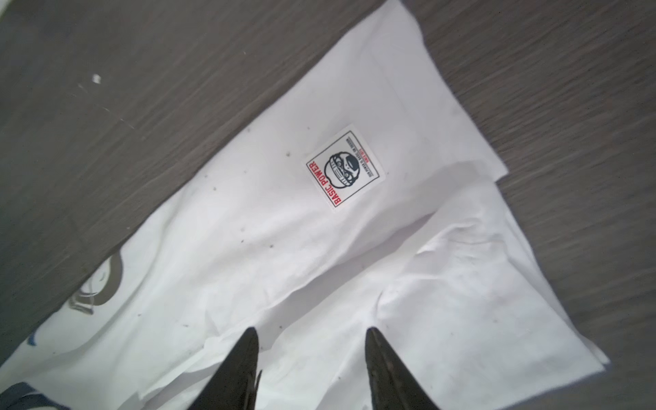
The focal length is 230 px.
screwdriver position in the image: Not in view
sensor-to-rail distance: No rail visible
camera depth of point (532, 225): 13.4 centimeters
